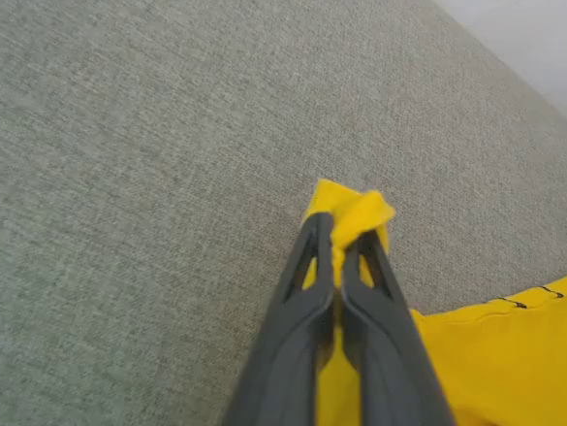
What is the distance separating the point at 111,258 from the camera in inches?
6.20

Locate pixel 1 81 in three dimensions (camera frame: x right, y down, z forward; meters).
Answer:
(-0.087, -0.041, 0.157)

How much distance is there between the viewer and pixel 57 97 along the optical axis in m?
0.164

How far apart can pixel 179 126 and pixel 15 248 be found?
0.215 ft

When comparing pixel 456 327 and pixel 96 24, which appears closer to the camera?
pixel 96 24

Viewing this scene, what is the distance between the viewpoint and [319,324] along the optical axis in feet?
0.259

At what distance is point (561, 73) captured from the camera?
0.521 metres

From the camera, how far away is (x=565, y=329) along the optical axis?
0.258 meters

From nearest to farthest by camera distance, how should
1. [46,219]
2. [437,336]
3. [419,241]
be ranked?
[46,219], [437,336], [419,241]

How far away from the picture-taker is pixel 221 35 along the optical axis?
0.682 feet

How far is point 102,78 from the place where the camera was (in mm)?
174

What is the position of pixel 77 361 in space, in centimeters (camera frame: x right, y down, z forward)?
(-5.6, 4.0, 14.7)

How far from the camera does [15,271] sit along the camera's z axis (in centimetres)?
14.5

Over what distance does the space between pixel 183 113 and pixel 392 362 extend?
140 mm

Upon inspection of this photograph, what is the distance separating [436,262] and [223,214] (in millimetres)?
108

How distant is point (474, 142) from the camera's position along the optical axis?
11.29 inches

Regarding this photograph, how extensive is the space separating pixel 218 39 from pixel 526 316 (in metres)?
0.205

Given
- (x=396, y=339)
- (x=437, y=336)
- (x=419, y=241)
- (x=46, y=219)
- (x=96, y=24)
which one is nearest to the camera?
(x=396, y=339)

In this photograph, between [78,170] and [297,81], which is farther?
[297,81]

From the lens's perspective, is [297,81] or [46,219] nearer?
[46,219]

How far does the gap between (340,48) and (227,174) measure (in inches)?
4.35

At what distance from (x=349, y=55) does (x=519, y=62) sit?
38.0cm

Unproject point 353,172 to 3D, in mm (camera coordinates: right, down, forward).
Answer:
(32, -19, 219)
